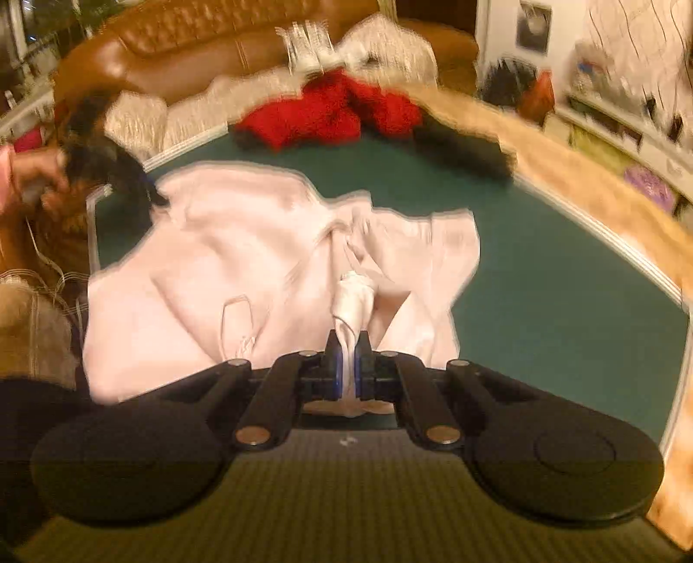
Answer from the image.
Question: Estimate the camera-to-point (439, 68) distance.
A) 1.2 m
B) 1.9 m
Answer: A) 1.2 m

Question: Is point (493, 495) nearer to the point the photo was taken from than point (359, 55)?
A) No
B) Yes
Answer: B) Yes

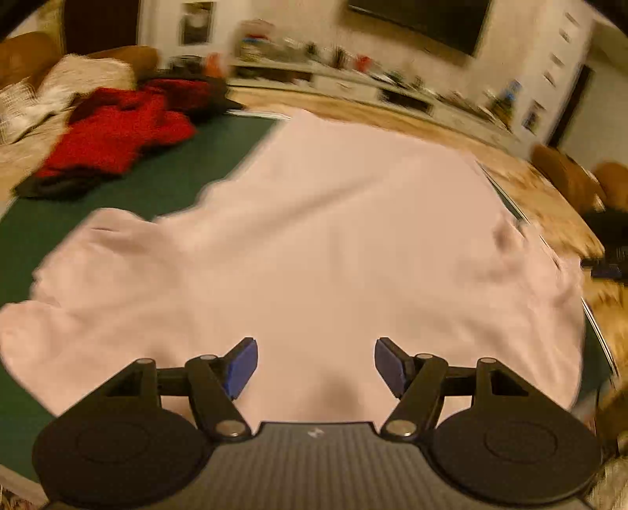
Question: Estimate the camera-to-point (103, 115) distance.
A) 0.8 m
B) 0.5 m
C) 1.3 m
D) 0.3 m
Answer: D) 0.3 m

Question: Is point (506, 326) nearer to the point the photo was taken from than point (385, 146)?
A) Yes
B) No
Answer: A) Yes

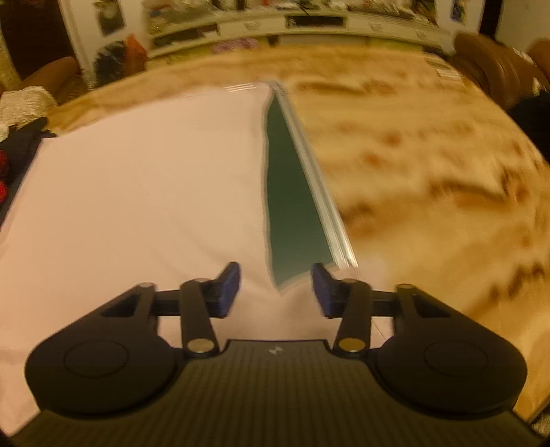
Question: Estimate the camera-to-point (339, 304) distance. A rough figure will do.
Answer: 0.1 m.

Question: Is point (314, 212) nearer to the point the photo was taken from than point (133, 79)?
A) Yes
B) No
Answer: A) Yes

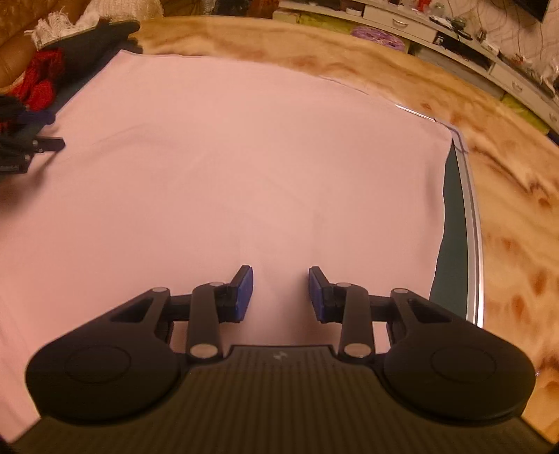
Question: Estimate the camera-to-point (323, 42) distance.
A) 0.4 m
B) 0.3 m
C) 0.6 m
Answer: A) 0.4 m

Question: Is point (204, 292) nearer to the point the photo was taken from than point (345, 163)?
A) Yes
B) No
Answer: A) Yes

